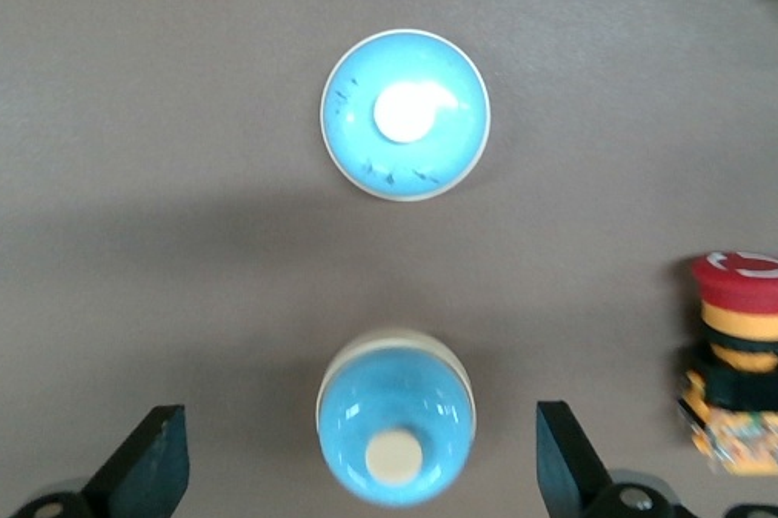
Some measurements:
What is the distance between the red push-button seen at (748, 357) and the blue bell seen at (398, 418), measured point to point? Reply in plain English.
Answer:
4.9 inches
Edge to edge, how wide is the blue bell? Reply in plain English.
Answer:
Approximately 2.2 inches.
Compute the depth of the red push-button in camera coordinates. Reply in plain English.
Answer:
8.1 inches from the camera.
